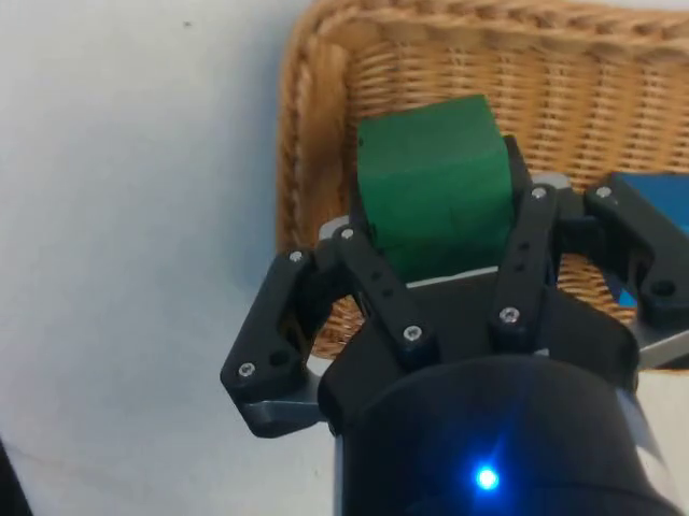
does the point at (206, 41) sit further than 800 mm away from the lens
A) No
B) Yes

A

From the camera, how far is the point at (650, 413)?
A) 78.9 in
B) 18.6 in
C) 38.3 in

B

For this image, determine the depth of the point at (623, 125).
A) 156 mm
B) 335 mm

B

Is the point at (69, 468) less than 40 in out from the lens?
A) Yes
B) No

A

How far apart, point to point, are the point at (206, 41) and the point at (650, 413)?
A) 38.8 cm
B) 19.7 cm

A

